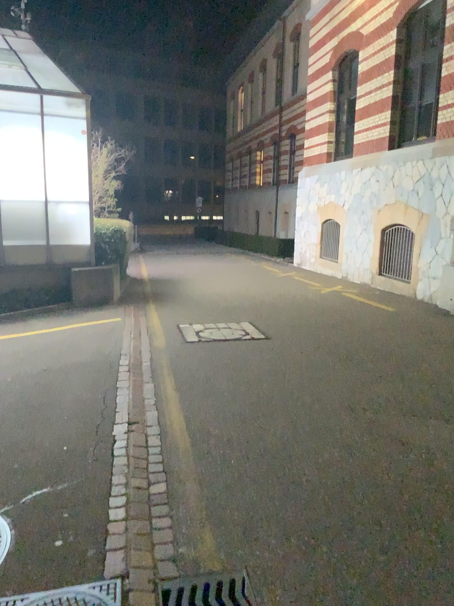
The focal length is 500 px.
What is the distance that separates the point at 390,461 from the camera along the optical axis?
10.4ft

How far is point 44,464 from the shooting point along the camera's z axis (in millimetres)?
3176

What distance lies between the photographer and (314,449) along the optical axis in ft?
11.0

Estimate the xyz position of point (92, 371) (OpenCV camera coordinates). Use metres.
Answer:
(-1.32, 0.74, 4.95)

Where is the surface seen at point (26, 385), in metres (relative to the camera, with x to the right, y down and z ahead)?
(-1.84, 0.82, 4.63)

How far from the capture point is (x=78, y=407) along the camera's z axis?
4.07 m

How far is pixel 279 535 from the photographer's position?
2.47 meters

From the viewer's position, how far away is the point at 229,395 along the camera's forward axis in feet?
14.3

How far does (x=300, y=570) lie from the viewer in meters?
2.22

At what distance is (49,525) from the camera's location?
2531 mm

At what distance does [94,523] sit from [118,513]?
0.13 meters

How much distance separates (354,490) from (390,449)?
1.96ft

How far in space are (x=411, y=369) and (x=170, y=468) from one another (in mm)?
2860

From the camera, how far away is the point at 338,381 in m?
4.68

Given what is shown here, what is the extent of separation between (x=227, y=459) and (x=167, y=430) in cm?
59

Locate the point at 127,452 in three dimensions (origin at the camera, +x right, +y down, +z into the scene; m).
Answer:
(-0.65, 1.02, 3.30)

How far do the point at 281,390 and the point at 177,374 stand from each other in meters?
1.05

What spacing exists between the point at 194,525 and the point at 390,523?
1.00 m
